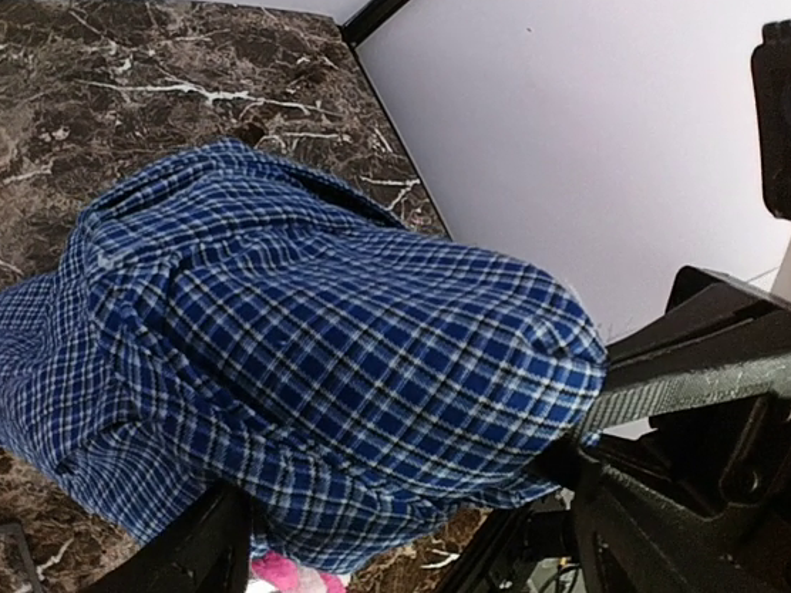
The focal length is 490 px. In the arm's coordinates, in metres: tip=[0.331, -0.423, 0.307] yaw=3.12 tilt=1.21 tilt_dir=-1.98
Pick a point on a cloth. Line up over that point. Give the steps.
Cloth: pixel (239, 323)
Going straight down, the gripper lands at: (405, 507)
Error right in the picture ≈ -0.041 m
Error up in the picture ≈ 0.031 m
Picture right, in the arm's axes = (cos(yaw), sin(yaw)) = (cos(3.12), sin(3.12)) = (-1.000, 0.022)
Picture up, in the arm's axes = (-sin(yaw), cos(yaw)) = (-0.022, -1.000)
Move = error right × picture right + error up × picture up = -0.041 × (-1.000, 0.022) + 0.031 × (-0.022, -1.000) = (0.040, -0.032) m
New position = tip + move = (0.331, -0.423) + (0.040, -0.032) = (0.371, -0.455) m
Distance to move = √(0.040² + (-0.032)²) = 0.051 m
Already lined up (within 0.02 m)? 0.051 ≥ 0.02, so no
